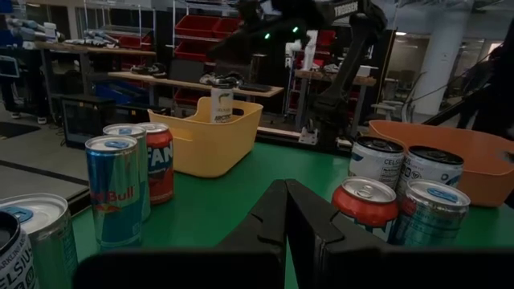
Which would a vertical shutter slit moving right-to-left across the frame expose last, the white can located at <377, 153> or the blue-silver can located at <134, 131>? The blue-silver can
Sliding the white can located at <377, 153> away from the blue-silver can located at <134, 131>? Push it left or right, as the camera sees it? Right
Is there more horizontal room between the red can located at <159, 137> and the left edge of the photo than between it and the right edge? No
